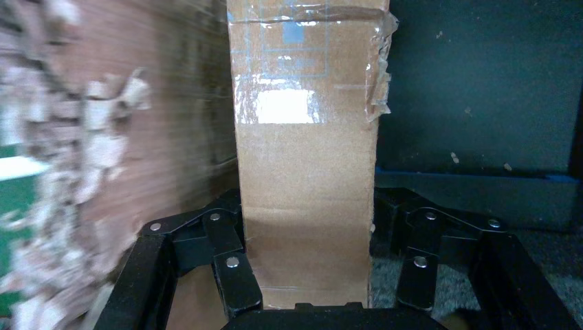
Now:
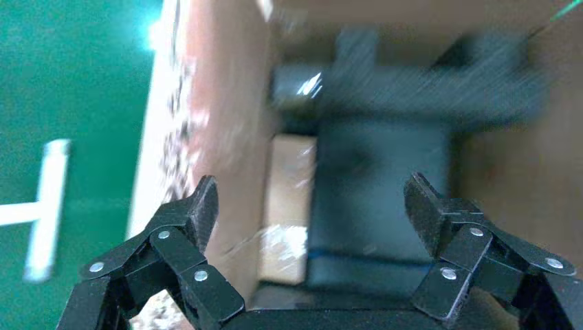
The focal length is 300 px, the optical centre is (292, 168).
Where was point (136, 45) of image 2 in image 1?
out of view
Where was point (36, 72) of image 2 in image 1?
out of view
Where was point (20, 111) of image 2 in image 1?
out of view
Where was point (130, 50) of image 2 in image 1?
out of view
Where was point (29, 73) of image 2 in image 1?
out of view
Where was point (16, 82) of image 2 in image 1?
out of view
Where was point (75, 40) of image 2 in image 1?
out of view
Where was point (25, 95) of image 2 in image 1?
out of view
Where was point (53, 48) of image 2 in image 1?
out of view
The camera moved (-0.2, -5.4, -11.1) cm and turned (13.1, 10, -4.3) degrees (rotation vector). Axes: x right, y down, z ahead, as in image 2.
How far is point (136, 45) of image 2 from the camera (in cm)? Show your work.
Match in image 1: out of view, so can't triangulate
Depth ≈ 36.9 cm
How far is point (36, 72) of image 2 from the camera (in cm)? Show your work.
Match in image 1: out of view, so can't triangulate
Depth ≈ 38.4 cm
